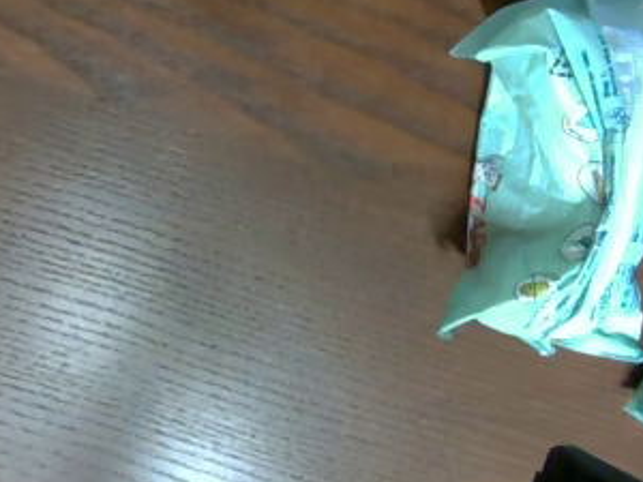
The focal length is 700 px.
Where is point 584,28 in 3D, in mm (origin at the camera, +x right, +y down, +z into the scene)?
(68, -56, 198)

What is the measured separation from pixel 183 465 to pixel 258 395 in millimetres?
43

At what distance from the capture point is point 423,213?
9.80 inches

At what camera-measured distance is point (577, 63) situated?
0.652 ft

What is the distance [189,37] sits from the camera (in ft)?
0.728

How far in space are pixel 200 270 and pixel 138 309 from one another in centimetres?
2.8

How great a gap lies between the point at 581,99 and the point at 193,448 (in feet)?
0.590

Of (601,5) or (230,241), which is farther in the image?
(230,241)

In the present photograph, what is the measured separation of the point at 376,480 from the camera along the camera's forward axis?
27.9cm

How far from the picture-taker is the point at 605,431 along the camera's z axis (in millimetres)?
282

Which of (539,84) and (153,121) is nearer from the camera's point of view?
(539,84)

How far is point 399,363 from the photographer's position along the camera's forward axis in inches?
10.44

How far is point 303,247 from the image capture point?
248mm

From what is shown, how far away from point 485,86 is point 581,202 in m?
0.051

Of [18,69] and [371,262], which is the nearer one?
[18,69]

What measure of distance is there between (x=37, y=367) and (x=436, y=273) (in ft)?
0.495

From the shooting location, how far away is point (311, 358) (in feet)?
0.856

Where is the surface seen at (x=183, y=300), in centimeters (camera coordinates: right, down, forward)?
(-5.0, 2.2, 24.8)

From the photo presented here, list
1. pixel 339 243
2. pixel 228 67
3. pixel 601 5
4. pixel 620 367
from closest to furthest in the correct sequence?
pixel 601 5, pixel 228 67, pixel 339 243, pixel 620 367

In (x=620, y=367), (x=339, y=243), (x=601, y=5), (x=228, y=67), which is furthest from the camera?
(x=620, y=367)

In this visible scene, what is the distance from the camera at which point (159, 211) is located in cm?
23.8

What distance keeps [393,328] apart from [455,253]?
0.035 m

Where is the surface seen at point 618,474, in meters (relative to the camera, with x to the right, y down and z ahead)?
(0.035, 0.028, 0.090)
